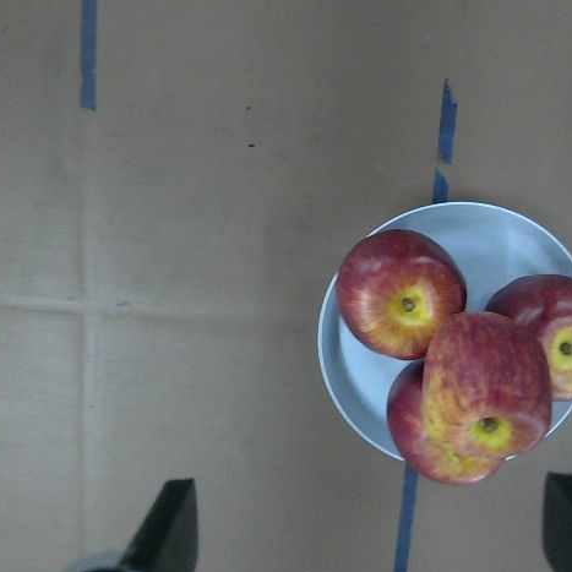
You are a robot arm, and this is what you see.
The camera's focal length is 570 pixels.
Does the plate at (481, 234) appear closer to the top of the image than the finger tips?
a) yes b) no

a

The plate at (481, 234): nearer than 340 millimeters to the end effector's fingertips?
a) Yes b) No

a

